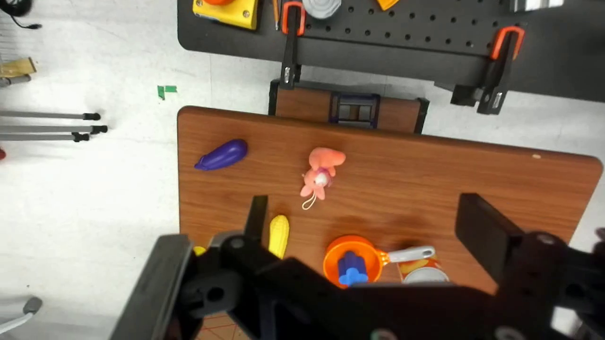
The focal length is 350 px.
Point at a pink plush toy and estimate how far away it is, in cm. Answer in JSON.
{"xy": [326, 157], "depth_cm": 46.1}
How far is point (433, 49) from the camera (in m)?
0.444
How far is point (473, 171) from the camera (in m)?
0.492
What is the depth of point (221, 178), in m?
0.537
